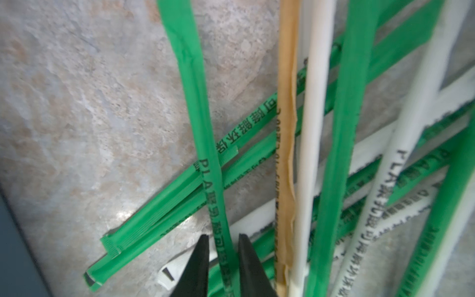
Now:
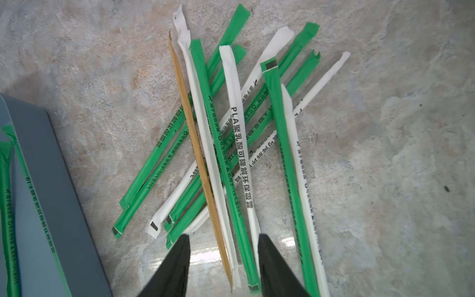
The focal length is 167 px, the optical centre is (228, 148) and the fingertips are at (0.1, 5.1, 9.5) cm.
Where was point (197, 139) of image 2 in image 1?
[288, 184]
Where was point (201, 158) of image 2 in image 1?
[288, 217]
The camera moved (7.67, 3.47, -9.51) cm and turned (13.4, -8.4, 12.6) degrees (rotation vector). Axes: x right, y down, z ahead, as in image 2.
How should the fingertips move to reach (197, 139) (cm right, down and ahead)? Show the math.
Match in image 1: (288, 184)
Lens distortion: small
With the camera's turn undone = (288, 184) rotated by (-13.4, 8.4, -12.6) degrees = (336, 212)
Parallax in x = 336 − 197 = 139 px
Pixels from centre = 336 − 228 = 108 px
Depth = (focal length × move right − pixels from centre × move ahead) ÷ parallax = (167 × 7.67 − 108 × (-9.51)) ÷ 139 = (1280.89 − (-1027.08)) ÷ 139 = 2307.97 ÷ 139 = 16.6 cm
Right of the camera = (x − centre x) × depth ÷ focal length = (197 − 228) × 16.6 ÷ 167 = -3.1 cm
Down from the camera = (y − centre y) × depth ÷ focal length = (139 − 148) × 16.6 ÷ 167 = -0.9 cm
Offset = (right, down, depth) − fingertips = (-3.1, -0.9, 16.6) − (0.1, 5.1, 9.5) = (-3.2, -6.0, 7.1) cm
Is that point where the fingertips would close? no
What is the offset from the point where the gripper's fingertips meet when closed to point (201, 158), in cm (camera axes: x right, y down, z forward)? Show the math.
Match in image 1: (288, 217)
Lens distortion: small
With the camera's turn undone = (288, 217) rotated by (-13.4, 8.4, -12.6) degrees = (350, 254)
Parallax in x = 350 − 201 = 149 px
Pixels from centre = 350 − 228 = 122 px
Depth = (focal length × move right − pixels from centre × move ahead) ÷ parallax = (167 × 7.67 − 122 × (-9.51)) ÷ 149 = (1280.89 − (-1160.22)) ÷ 149 = 2441.11 ÷ 149 = 16.4 cm
Right of the camera = (x − centre x) × depth ÷ focal length = (201 − 228) × 16.4 ÷ 167 = -2.7 cm
Down from the camera = (y − centre y) × depth ÷ focal length = (158 − 148) × 16.4 ÷ 167 = 1.0 cm
Offset = (right, down, depth) − fingertips = (-2.7, 1.0, 16.4) − (0.1, 5.1, 9.5) = (-2.8, -4.1, 6.9) cm
Is that point where the fingertips would close? no
